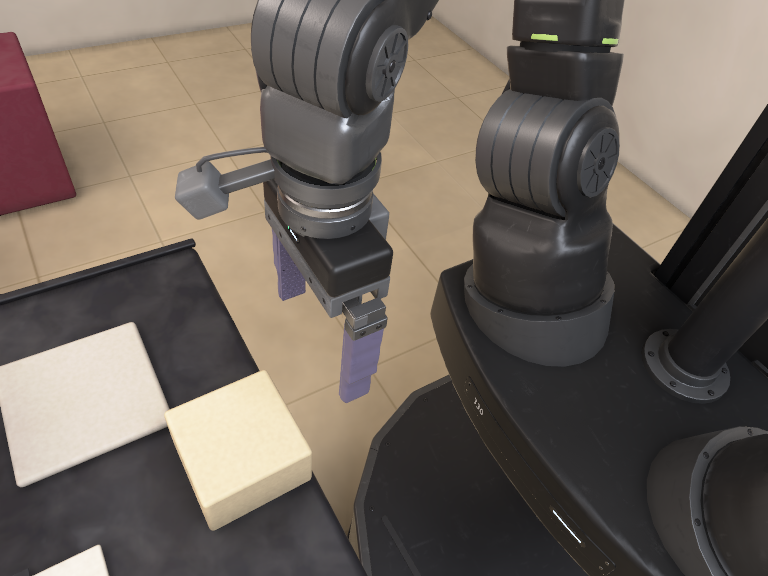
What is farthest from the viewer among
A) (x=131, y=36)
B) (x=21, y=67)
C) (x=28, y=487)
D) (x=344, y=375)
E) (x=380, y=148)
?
(x=131, y=36)

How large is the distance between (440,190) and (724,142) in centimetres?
82.8

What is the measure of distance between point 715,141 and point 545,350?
1.470 meters

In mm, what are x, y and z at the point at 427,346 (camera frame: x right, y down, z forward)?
(106, 142, 1421)

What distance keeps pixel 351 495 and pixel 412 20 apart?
101.2cm

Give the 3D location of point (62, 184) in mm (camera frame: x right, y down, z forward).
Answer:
(-870, -280, 1581)

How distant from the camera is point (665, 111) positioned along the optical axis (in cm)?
181.7

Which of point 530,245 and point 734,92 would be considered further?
point 734,92

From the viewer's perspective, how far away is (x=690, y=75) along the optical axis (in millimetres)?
1711

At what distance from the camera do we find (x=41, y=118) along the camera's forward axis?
143.4cm

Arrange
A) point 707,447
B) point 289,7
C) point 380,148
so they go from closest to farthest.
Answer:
point 289,7
point 380,148
point 707,447

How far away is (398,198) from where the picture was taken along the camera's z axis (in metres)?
1.778

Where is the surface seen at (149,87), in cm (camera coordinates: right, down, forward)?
(-81.6, -69.8, 203.2)

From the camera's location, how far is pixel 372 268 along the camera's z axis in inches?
15.03

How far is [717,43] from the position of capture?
161.6 cm

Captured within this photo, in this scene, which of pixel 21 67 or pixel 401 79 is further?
pixel 401 79

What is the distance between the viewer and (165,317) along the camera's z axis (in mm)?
663

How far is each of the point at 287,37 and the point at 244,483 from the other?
14.02 inches

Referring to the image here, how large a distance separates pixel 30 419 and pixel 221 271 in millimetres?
972

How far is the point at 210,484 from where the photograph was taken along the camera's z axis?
48.3cm

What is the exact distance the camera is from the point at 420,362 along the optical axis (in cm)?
138.8

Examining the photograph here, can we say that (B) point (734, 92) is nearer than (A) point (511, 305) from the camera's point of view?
No

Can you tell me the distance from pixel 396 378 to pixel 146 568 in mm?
890
